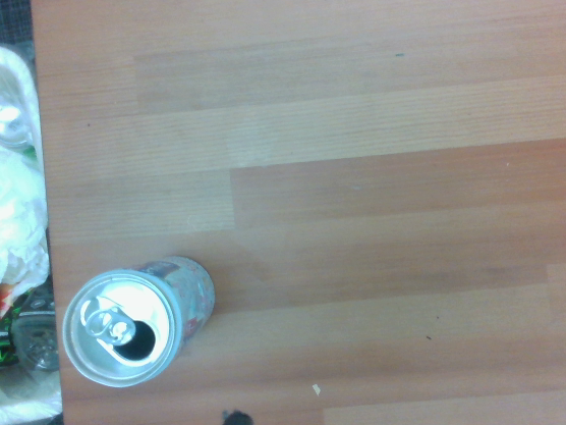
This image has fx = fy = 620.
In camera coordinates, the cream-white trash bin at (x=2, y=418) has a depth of 22.4 inches.
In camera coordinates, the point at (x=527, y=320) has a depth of 17.4 inches.
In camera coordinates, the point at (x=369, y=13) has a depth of 17.6 inches.
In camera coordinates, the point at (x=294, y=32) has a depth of 17.6 inches.
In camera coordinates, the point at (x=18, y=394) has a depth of 23.2 inches.
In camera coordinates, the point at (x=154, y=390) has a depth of 17.5 inches.
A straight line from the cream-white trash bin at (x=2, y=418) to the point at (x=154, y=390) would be 8.4 inches long.
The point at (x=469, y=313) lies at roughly 17.4 inches from the camera.
